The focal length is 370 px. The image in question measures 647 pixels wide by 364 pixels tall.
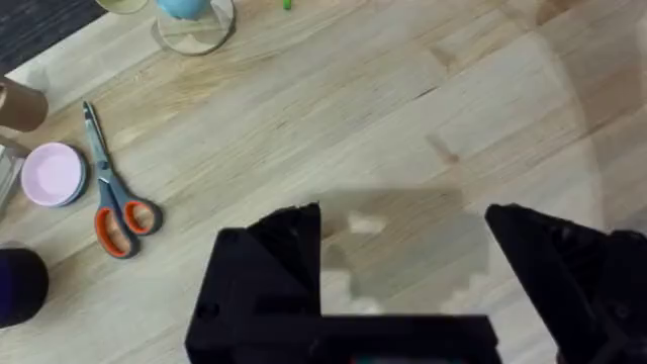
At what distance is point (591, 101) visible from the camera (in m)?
0.413

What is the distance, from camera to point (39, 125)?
489 mm

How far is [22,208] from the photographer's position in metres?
0.476

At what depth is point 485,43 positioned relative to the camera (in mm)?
435

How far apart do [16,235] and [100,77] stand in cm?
23.0

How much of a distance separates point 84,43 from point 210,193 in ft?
0.913

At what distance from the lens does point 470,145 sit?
422 millimetres

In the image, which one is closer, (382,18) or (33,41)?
(382,18)

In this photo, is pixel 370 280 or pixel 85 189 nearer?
pixel 370 280

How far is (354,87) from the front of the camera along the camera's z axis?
17.58 inches

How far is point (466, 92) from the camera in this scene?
1.410 feet

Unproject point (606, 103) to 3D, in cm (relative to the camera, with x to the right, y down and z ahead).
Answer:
(31.9, -9.2, 41.1)

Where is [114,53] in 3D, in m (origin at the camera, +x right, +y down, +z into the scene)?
(-0.275, -0.177, 0.491)

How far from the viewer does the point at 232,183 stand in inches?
17.66

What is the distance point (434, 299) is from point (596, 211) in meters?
0.199

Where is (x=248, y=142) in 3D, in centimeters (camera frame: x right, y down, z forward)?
(-8.9, -5.4, 45.3)

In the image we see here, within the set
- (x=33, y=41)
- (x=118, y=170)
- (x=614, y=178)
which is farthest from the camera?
(x=33, y=41)

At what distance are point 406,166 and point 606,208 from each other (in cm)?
21.5

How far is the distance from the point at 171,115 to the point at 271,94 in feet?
0.433

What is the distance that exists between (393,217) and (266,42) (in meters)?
0.270

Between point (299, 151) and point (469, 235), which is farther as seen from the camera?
point (299, 151)

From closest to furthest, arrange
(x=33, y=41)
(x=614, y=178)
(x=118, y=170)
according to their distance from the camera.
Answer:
1. (x=614, y=178)
2. (x=118, y=170)
3. (x=33, y=41)

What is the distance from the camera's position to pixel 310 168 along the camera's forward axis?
44.0cm
